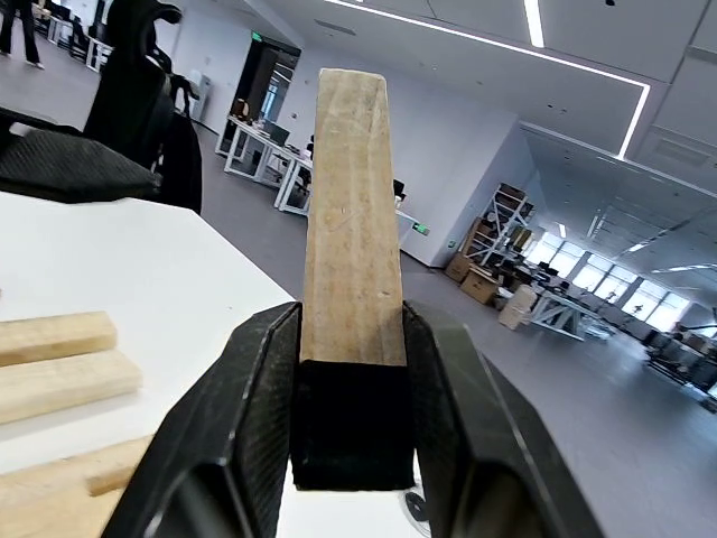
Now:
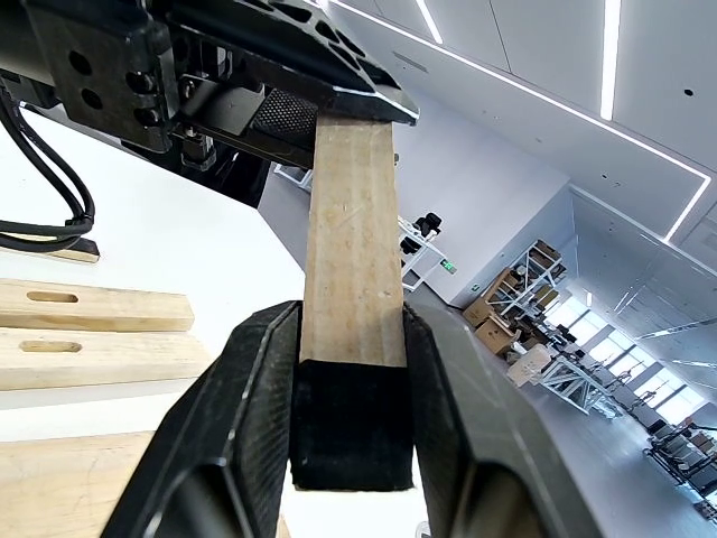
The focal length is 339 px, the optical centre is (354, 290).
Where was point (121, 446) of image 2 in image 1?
[34, 480]
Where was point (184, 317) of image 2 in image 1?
[104, 334]
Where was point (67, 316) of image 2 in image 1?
out of view
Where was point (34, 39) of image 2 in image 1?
moved
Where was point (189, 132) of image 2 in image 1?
moved
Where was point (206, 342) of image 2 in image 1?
[141, 355]
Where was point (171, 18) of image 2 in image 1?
moved
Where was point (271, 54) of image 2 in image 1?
moved
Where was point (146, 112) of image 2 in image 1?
moved
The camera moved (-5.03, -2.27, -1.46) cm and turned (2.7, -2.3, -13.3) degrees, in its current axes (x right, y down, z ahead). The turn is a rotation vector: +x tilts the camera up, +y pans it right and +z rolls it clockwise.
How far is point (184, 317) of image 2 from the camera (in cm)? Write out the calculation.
Same point in image 1: (104, 334)
Lens distortion: small
Corrected for the turn = (104, 334) rotated by (-2.7, 2.3, 13.3) degrees = (118, 293)
Disparity in x = 118 - 184 = -66 px
Pixels from centre = 118 - 354 = -236 px
Depth = (focal length * move right - pixels from centre * move ahead) / disparity = (339 * (-5.03) - (-236) * (-1.46)) / (-66) = (-1705.17 - 344.56) / (-66) = -2049.73 / (-66) = 31.1 cm
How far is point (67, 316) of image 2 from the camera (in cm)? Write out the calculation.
Same point in image 1: out of view, so can't triangulate
Depth by eye ~ 24.3 cm
